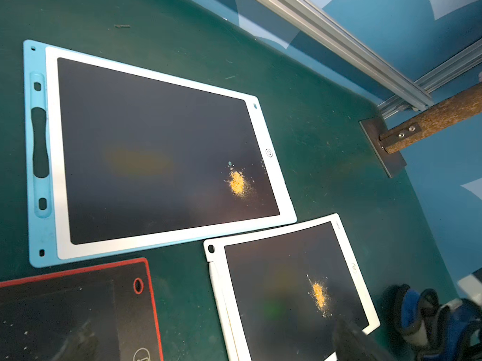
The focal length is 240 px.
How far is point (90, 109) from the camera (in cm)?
21.3
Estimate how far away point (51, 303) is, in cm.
15.6
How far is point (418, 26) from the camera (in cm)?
49.1
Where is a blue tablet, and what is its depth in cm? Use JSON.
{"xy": [153, 167], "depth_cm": 22.6}
